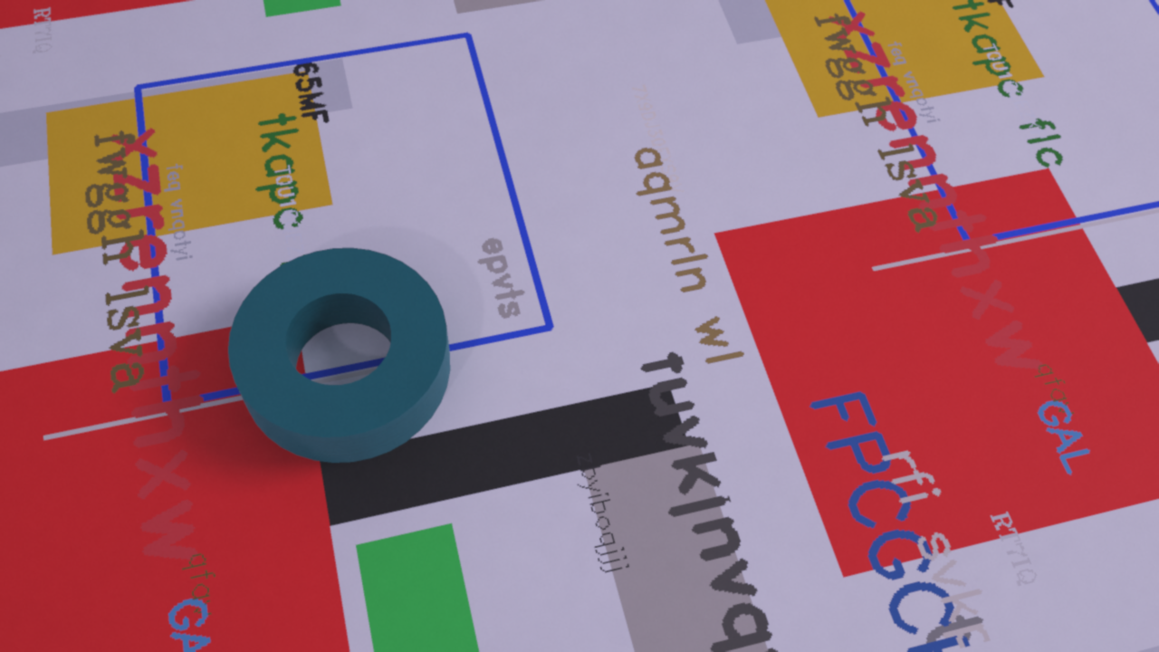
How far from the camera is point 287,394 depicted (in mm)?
341

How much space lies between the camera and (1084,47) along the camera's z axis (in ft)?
1.477

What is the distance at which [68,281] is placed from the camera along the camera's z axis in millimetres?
378

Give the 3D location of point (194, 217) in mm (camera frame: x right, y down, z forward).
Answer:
(-132, -37, 393)

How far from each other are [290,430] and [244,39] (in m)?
0.175

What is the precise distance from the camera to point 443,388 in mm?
360

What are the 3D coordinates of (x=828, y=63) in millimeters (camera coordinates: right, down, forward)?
(95, -100, 440)

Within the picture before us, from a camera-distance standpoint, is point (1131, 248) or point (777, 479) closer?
point (777, 479)

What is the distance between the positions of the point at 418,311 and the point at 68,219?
5.19 inches

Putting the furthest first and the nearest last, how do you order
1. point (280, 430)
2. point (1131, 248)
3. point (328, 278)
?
1. point (1131, 248)
2. point (328, 278)
3. point (280, 430)

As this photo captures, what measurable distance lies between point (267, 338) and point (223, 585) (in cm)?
7.4

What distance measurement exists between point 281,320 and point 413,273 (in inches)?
1.70

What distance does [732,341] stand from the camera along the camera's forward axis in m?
0.378

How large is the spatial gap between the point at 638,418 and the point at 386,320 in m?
0.085

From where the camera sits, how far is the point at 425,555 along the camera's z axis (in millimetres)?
338

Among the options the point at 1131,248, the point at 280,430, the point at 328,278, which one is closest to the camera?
the point at 280,430

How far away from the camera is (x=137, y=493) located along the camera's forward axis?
0.343 m

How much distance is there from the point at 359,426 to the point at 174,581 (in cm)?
6.9

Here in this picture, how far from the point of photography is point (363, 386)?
343 millimetres

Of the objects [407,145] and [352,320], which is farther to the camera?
[407,145]

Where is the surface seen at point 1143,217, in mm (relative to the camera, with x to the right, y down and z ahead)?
(201, -39, 411)

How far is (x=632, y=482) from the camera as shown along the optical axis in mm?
352

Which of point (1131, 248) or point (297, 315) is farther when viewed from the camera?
point (1131, 248)
